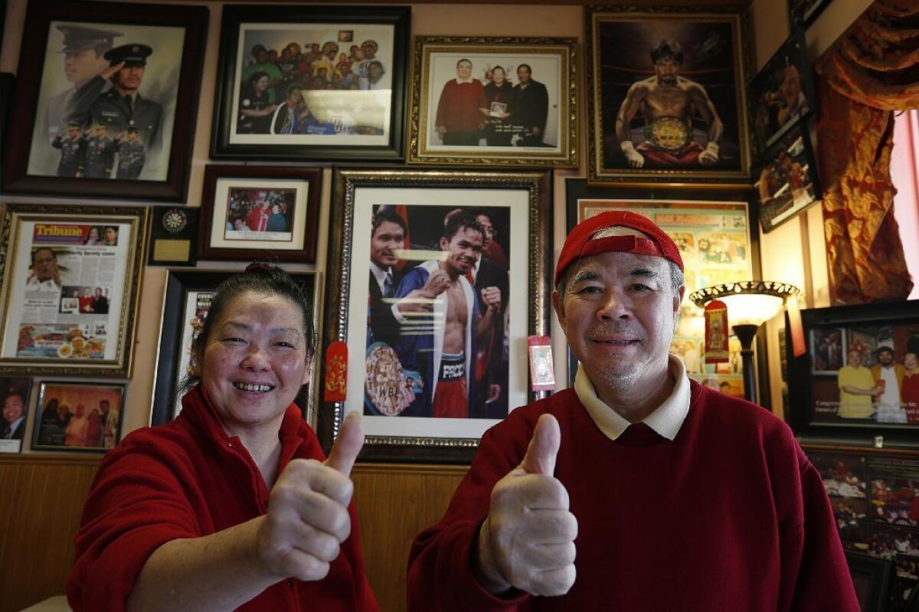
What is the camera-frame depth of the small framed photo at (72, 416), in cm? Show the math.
Opposite edges: (34, 416), (122, 416)
Physical size parallel to the image plane: about 37.2 cm
Size in pixels = 122 - 34 = 88 px
Focal length: about 570 px
Depth = focal length * physical size / size in pixels = 570 * 37.2 / 88 = 241.0 cm
